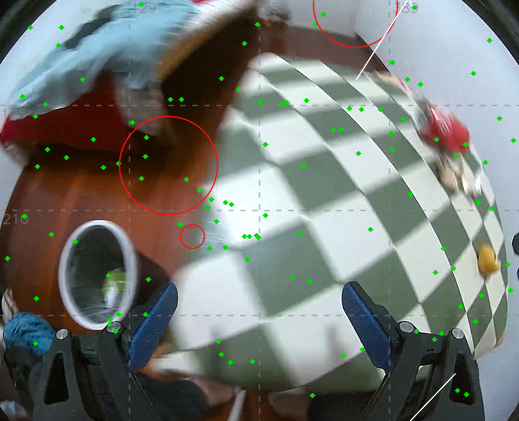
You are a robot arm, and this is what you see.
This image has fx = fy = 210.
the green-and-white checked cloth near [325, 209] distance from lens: 21.5 centimeters
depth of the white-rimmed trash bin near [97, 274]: 43.8 centimeters
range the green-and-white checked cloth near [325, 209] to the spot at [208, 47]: 180.1 centimeters
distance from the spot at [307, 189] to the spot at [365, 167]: 9.2 centimeters
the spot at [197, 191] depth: 72.0 centimeters
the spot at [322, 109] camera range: 28.9 centimeters
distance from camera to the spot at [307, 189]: 22.5 centimeters
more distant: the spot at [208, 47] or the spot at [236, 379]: the spot at [208, 47]
